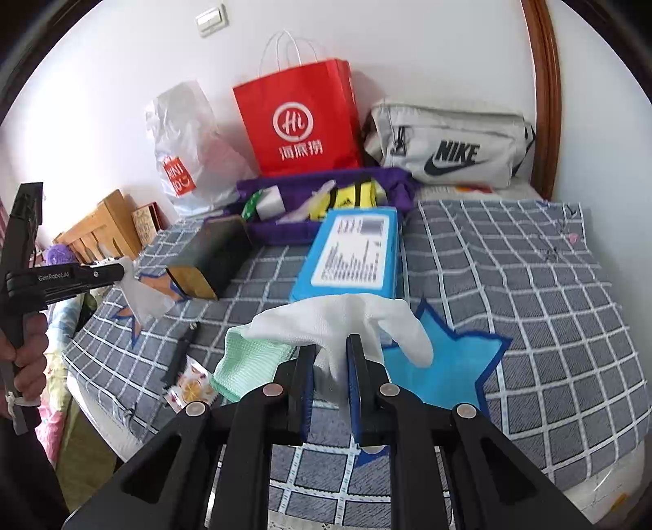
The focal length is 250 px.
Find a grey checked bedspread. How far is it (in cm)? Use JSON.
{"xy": [512, 269], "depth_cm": 25.4}
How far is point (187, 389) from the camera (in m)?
0.22
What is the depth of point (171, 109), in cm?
35.1
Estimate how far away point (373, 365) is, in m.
0.09
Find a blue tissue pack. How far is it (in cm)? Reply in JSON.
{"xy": [354, 251], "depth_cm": 24.6}
